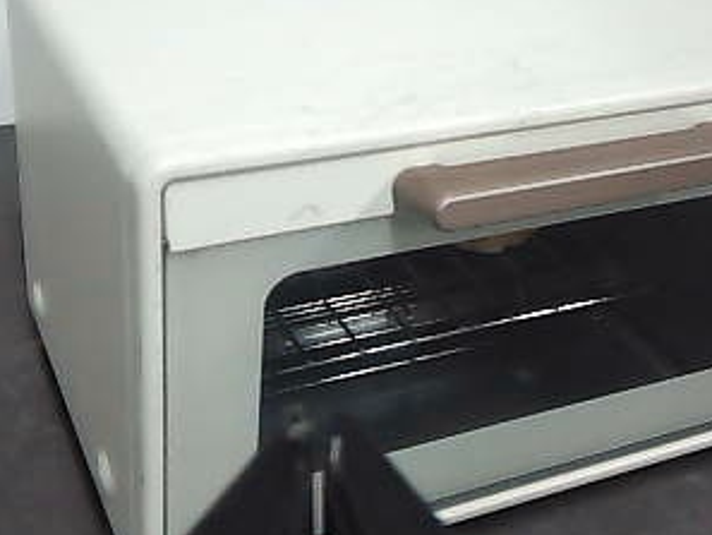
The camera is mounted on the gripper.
Of the surface at (51, 85) and the surface at (308, 442), the one sitting further away is the surface at (51, 85).
From the camera's viewpoint, the closer of the surface at (427, 229) and the surface at (58, 473) is the surface at (427, 229).
Comparing how far the surface at (660, 464) and the surface at (65, 123) are from the camera, the nearer is the surface at (65, 123).
The estimated distance from the surface at (411, 58) to the surface at (65, 123) is 12.4 cm.
